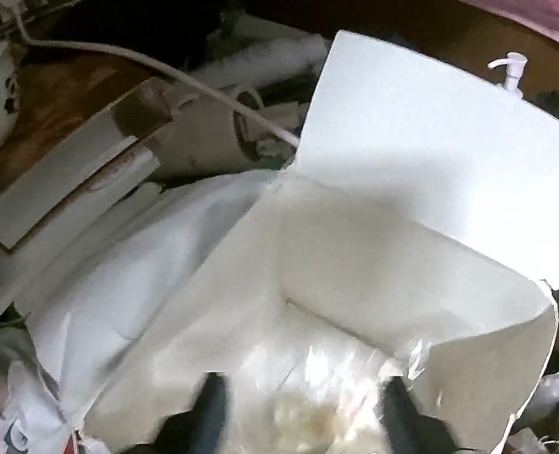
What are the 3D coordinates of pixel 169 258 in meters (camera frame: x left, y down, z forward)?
(0.050, 0.013, 0.169)

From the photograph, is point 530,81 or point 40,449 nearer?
point 40,449

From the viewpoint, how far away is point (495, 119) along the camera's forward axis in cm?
13.8

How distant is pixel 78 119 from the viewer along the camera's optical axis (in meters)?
0.231

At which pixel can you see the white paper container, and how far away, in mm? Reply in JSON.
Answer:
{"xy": [362, 262], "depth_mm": 203}

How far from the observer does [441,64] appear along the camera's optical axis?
0.452 feet

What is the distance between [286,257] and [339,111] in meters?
0.098

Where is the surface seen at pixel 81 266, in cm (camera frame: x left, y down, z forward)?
(12.8, 2.1, 22.3)

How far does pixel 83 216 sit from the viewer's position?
24.9cm

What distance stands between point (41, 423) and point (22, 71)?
322 mm

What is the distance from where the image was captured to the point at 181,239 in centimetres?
17.4

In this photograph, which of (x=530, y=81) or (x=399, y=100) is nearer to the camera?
(x=399, y=100)

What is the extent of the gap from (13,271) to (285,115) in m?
0.266

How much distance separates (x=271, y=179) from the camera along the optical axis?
0.183 m

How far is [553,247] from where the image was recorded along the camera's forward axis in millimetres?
147

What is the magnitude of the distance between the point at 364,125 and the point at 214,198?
0.079m

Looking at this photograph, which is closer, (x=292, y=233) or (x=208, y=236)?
(x=208, y=236)

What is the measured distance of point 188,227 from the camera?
17.8 centimetres
